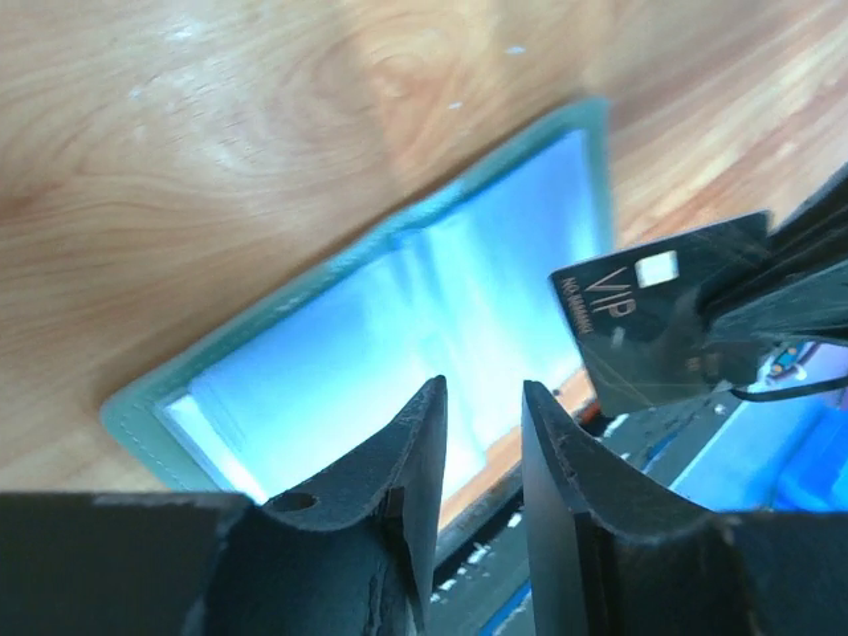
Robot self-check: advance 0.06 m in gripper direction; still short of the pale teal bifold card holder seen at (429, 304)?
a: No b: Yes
a
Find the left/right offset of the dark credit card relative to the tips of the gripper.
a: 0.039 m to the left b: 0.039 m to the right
b
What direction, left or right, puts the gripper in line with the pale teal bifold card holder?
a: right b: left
b
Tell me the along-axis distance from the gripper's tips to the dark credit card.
0.020 m
